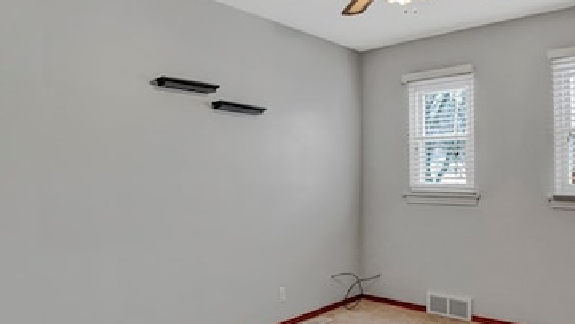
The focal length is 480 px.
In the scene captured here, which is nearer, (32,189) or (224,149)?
(32,189)

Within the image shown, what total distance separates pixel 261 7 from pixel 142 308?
233cm

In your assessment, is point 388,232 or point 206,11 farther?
point 388,232

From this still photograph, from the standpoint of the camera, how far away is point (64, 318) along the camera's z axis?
2776 mm

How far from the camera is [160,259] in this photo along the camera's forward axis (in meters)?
3.23

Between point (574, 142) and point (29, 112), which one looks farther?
point (574, 142)

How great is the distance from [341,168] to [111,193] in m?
2.33

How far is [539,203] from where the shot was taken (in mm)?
3670

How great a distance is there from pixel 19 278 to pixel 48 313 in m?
0.26

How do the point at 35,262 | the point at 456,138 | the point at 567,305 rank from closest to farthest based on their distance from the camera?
the point at 35,262 → the point at 567,305 → the point at 456,138

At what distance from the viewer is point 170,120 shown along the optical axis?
3.34m

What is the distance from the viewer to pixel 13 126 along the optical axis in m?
2.65

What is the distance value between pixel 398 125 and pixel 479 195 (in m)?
1.07

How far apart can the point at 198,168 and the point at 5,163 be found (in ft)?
3.97

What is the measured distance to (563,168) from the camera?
3.57 metres

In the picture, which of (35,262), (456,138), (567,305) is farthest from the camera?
(456,138)

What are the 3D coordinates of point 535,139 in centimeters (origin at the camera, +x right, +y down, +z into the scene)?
(199, -18, 371)

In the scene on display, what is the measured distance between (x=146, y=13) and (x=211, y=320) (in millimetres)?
2152

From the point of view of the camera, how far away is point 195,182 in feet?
11.4

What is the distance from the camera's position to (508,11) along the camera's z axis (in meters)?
3.71

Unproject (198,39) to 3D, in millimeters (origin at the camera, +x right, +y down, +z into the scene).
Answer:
(-617, -864, 3530)

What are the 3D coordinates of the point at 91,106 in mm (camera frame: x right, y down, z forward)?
(-1145, -322, 2959)

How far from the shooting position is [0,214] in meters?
2.58
